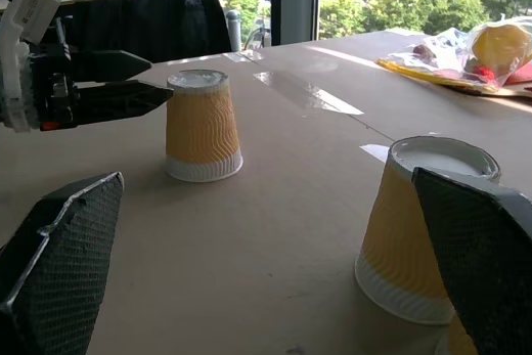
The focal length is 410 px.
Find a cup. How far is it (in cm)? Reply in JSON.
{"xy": [203, 147], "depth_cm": 35.5}
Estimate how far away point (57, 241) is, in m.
0.069
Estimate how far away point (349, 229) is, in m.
0.294
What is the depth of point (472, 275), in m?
0.077
